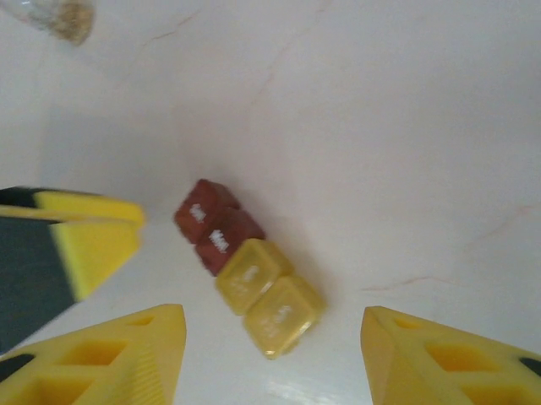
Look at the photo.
Relative to the vial, is a leftward gripper move in the camera view a move away from or toward it? Format: JSON
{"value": "toward"}

On a centred gripper, which side is a bumper pad against the vial least needed, left or right? Format: JSON
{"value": "right"}

